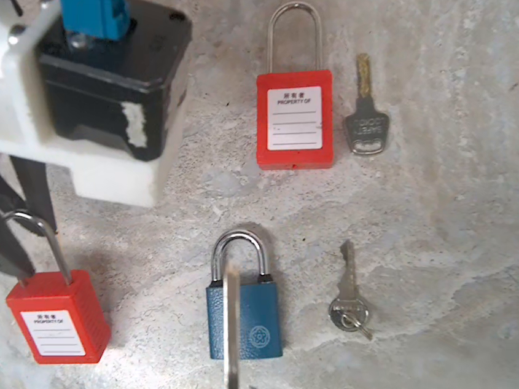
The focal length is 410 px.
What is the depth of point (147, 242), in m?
0.244
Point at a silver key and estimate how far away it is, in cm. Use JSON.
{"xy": [349, 309], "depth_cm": 21.3}
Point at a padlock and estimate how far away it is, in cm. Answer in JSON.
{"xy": [292, 94], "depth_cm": 21.5}
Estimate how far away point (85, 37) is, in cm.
8.8
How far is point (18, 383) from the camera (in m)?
0.251
